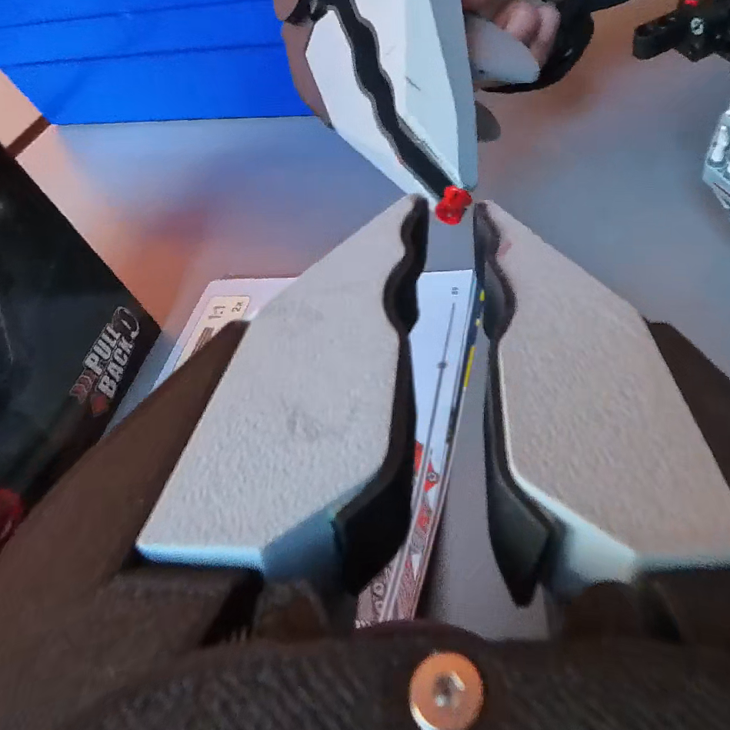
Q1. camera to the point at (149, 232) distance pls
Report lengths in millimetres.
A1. About 343 millimetres from the camera.

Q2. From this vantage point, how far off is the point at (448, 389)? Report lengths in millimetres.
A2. Around 223 millimetres.

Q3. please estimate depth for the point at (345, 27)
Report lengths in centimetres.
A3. Roughly 18.4 centimetres.

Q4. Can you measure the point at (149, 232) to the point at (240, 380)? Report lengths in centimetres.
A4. roughly 28.1 centimetres

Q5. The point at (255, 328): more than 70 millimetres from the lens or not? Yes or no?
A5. yes

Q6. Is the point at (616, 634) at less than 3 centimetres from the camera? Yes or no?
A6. no

